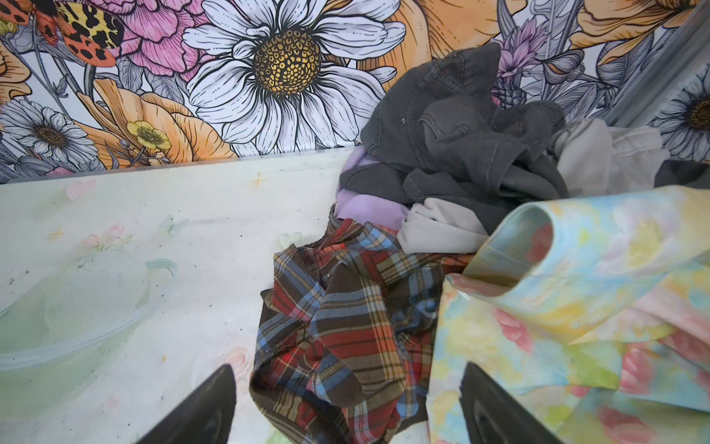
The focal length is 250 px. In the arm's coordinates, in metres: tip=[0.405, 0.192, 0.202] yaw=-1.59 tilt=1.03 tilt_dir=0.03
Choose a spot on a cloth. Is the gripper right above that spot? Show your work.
Cloth: pixel (442, 227)
Where the gripper would land: (357, 387)
Gap right in the picture ≈ 0.070 m
Gap up in the picture ≈ 0.097 m
Picture right, in the arm's axes = (cos(yaw), sin(yaw)) = (cos(-1.59), sin(-1.59)) = (-0.019, -1.000)
Picture up, in the arm's axes = (-sin(yaw), cos(yaw)) = (1.000, -0.019)
Move = gap right × picture right + gap up × picture up = 0.070 × (-0.019, -1.000) + 0.097 × (1.000, -0.019) = (0.096, -0.072) m
New position = tip + move = (0.405, 0.192) + (0.096, -0.072) = (0.501, 0.120) m
Distance to move = √(0.096² + (-0.072)²) = 0.120 m
Lined up (within 0.02 m)? 0.120 ≥ 0.02, so no
